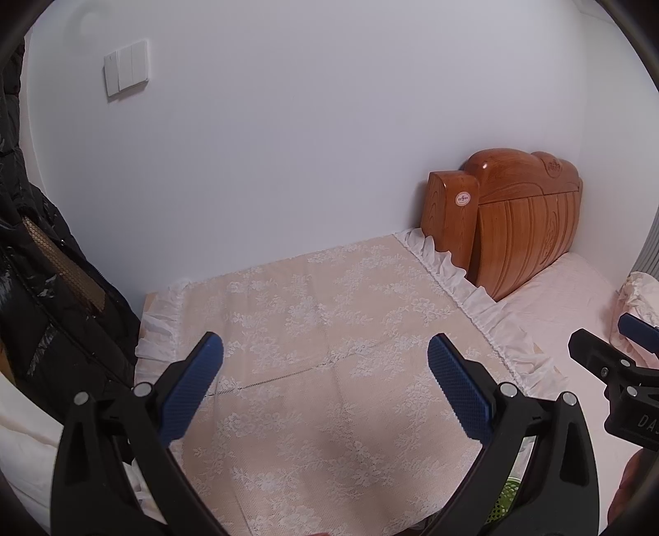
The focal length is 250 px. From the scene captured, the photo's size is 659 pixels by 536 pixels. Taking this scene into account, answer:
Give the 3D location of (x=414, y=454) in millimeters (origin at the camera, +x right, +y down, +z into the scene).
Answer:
(122, 252, 260)

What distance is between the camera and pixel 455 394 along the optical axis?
0.082m

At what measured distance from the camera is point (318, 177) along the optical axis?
51.6cm

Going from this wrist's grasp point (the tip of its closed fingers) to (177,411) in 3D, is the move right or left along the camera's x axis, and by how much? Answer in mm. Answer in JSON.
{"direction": "left", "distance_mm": 51}

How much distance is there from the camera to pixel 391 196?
1.994ft

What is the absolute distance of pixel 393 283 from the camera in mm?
535

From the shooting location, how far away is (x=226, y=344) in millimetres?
417

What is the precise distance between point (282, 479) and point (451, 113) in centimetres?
82.6

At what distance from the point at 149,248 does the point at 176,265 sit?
0.078m

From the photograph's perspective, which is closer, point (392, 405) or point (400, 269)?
point (392, 405)

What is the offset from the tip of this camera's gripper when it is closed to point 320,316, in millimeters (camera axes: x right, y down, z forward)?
(-8, 55, 340)

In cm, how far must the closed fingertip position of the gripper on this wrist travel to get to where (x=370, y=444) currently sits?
26.1

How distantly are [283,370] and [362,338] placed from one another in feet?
0.480

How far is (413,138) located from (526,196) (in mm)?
523

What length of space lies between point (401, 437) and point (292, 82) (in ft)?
2.005

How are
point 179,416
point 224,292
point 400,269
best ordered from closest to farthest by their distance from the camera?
point 179,416
point 224,292
point 400,269

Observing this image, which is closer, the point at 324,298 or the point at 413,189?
the point at 324,298

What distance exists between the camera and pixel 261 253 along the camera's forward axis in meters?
0.574

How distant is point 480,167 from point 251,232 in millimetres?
620

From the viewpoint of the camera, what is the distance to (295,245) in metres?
0.594

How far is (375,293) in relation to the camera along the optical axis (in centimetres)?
51.3

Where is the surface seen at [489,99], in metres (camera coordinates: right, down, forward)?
(0.491, -0.506, 0.508)

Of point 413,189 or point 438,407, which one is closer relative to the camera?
point 438,407

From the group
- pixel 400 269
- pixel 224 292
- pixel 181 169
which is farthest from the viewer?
pixel 400 269

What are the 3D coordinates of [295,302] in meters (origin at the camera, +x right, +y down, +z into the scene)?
(-0.059, 0.066, 0.498)

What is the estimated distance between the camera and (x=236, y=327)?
448 millimetres

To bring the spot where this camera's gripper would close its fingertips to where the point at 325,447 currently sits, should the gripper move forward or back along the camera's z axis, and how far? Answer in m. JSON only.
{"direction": "forward", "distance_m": 0.151}
